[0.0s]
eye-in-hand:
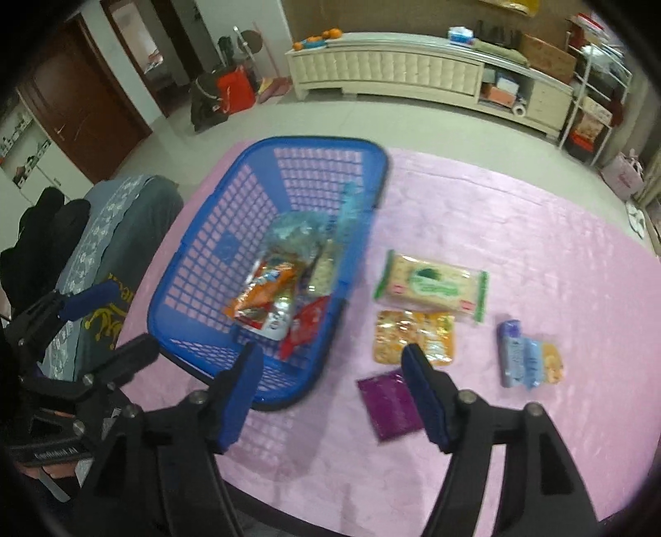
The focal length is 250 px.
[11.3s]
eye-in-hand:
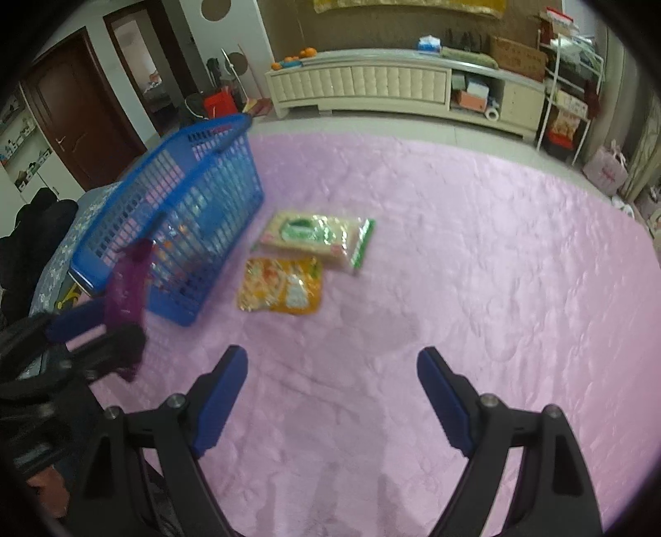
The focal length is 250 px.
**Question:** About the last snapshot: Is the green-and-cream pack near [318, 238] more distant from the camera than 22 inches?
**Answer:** no

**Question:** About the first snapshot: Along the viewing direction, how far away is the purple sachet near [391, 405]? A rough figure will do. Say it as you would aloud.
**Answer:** nine inches

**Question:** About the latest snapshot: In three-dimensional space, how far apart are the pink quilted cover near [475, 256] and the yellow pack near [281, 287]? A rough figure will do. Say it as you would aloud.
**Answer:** eight inches

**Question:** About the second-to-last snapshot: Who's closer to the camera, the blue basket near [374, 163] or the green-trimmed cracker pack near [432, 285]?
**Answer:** the blue basket

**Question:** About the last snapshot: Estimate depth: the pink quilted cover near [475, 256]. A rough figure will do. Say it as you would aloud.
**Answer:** nine inches

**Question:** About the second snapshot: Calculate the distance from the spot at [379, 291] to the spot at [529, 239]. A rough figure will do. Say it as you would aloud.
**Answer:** eight inches

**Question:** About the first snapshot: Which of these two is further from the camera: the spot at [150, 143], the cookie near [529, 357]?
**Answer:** the spot at [150, 143]

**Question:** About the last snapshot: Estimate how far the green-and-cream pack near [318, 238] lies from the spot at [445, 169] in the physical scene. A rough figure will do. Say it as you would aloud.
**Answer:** nine inches

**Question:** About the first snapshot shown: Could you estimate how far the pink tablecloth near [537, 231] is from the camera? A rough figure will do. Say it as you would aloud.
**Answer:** eleven inches

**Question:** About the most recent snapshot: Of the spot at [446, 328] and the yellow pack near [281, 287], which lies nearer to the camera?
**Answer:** the spot at [446, 328]

